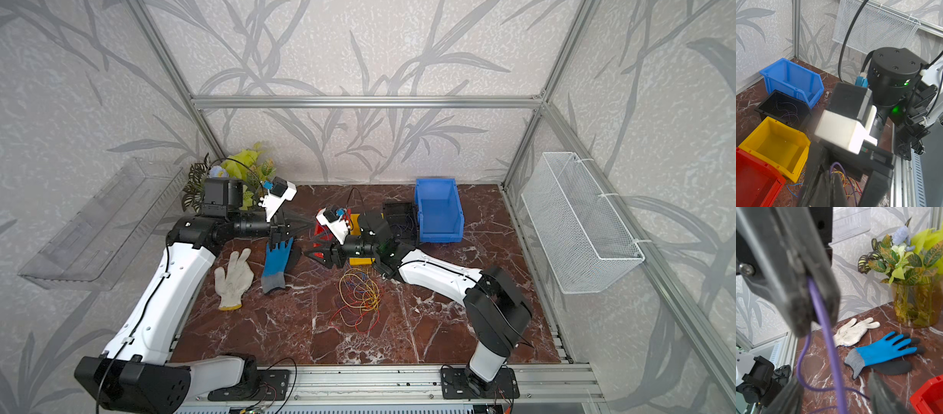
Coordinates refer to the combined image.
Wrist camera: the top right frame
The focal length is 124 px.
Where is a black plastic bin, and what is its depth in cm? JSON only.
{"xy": [765, 100], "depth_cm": 46.3}
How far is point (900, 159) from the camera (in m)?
0.521
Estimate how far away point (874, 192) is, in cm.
12.4
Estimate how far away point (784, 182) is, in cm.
35.4
